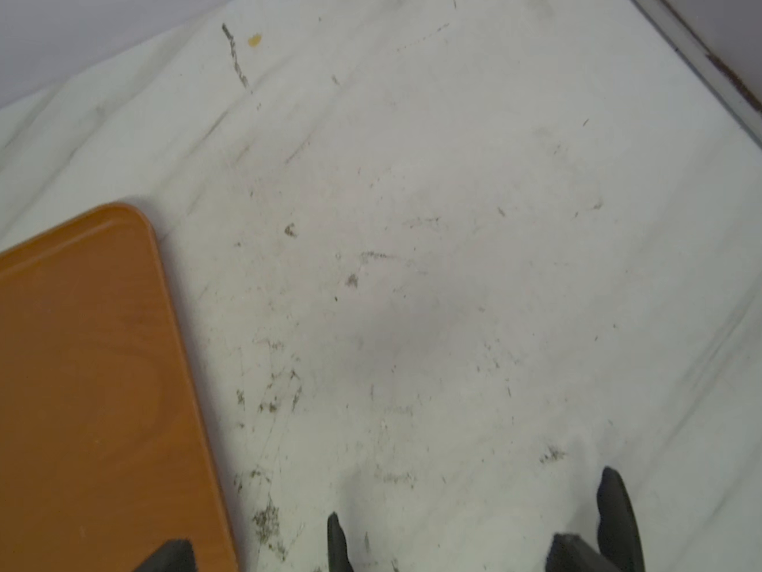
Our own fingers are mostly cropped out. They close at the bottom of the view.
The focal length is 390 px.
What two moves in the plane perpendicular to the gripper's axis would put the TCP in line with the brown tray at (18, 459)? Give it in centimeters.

Left by 21.0 cm / down by 8.3 cm.

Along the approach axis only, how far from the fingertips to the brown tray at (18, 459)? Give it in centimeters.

12.0 cm.

